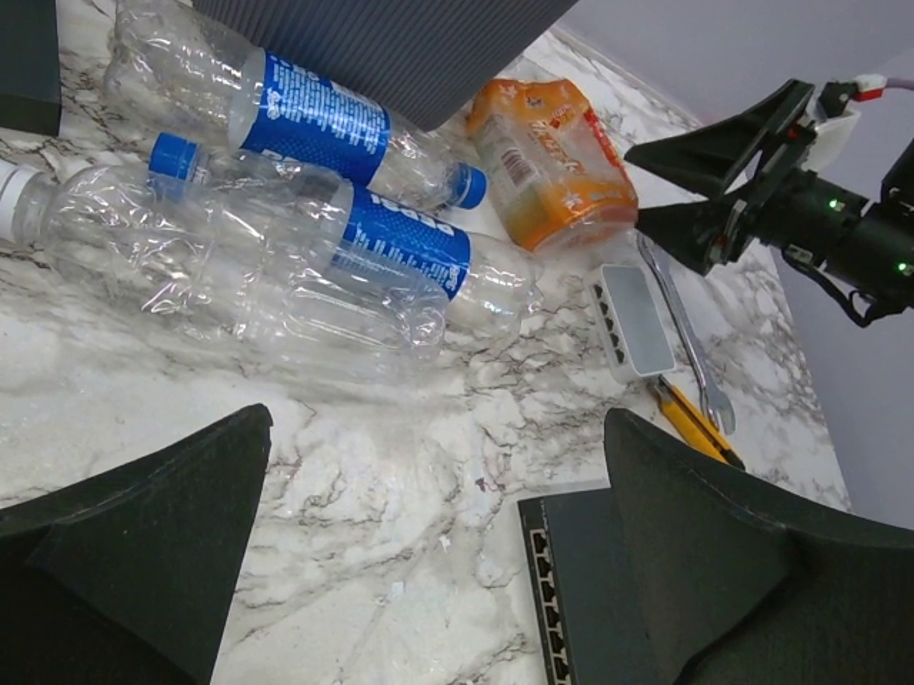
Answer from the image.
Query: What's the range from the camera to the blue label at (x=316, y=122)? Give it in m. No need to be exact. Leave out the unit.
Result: 0.31
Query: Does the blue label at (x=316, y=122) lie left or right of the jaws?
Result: left
